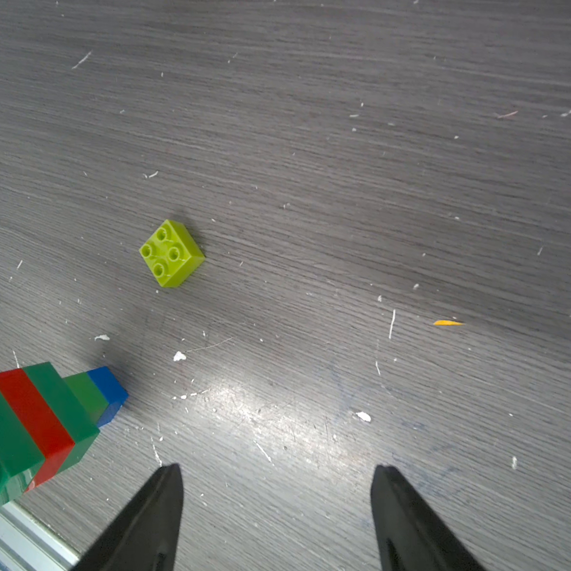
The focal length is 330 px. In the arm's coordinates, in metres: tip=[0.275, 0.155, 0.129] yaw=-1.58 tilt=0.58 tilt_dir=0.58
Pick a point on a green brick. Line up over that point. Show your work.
Green brick: pixel (51, 386)
Where the gripper would land: (351, 384)
Offset right in the image ≈ -0.189 m
Offset up in the image ≈ -0.007 m
Image right, in the arm's axes = (cos(yaw), sin(yaw)) = (cos(-1.58), sin(-1.58)) = (-0.009, -1.000)
Image up, in the arm's axes = (-sin(yaw), cos(yaw)) = (1.000, -0.009)
Move = offset right · image right + offset up · image up = -0.189 · (-0.009, -1.000) + (-0.007) · (1.000, -0.009) = (-0.005, 0.189) m
Goal = tip + move = (0.275, 0.155) + (-0.005, 0.189) = (0.270, 0.344) m
Length of the move = √((-0.005)² + 0.189²) = 0.189 m
Already lined up (within 0.02 m)? 0.189 ≥ 0.02, so no
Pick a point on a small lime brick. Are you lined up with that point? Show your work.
Small lime brick: pixel (171, 254)
Where the gripper would land: (351, 384)
Offset right in the image ≈ -0.120 m
Offset up in the image ≈ 0.078 m
Image right, in the arm's axes = (cos(yaw), sin(yaw)) = (cos(-1.58), sin(-1.58)) = (-0.009, -1.000)
Image up, in the arm's axes = (-sin(yaw), cos(yaw)) = (1.000, -0.009)
Move = offset right · image right + offset up · image up = -0.120 · (-0.009, -1.000) + 0.078 · (1.000, -0.009) = (0.079, 0.119) m
Goal = tip + move = (0.275, 0.155) + (0.079, 0.119) = (0.354, 0.274) m
Length of the move = √(0.079² + 0.119²) = 0.143 m
Lined up (within 0.02 m)? 0.143 ≥ 0.02, so no
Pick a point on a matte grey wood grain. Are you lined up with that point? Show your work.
Matte grey wood grain: pixel (292, 112)
Where the gripper would land: (351, 384)
Offset right in the image ≈ -0.040 m
Offset up in the image ≈ 0.166 m
Image right, in the arm's axes = (cos(yaw), sin(yaw)) = (cos(-1.58), sin(-1.58)) = (-0.009, -1.000)
Image up, in the arm's axes = (-sin(yaw), cos(yaw)) = (1.000, -0.009)
Move = offset right · image right + offset up · image up = -0.040 · (-0.009, -1.000) + 0.166 · (1.000, -0.009) = (0.166, 0.039) m
Goal = tip + move = (0.275, 0.155) + (0.166, 0.039) = (0.441, 0.194) m
Length of the move = √(0.166² + 0.039²) = 0.171 m
Lined up (within 0.02 m)? 0.171 ≥ 0.02, so no
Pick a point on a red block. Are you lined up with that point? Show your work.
Red block: pixel (35, 415)
Where the gripper would land: (351, 384)
Offset right in the image ≈ -0.179 m
Offset up in the image ≈ -0.018 m
Image right, in the arm's axes = (cos(yaw), sin(yaw)) = (cos(-1.58), sin(-1.58)) = (-0.009, -1.000)
Image up, in the arm's axes = (-sin(yaw), cos(yaw)) = (1.000, -0.009)
Move = offset right · image right + offset up · image up = -0.179 · (-0.009, -1.000) + (-0.018) · (1.000, -0.009) = (-0.016, 0.179) m
Goal = tip + move = (0.275, 0.155) + (-0.016, 0.179) = (0.259, 0.334) m
Length of the move = √((-0.016)² + 0.179²) = 0.180 m
Lined up (within 0.02 m)? 0.180 ≥ 0.02, so no
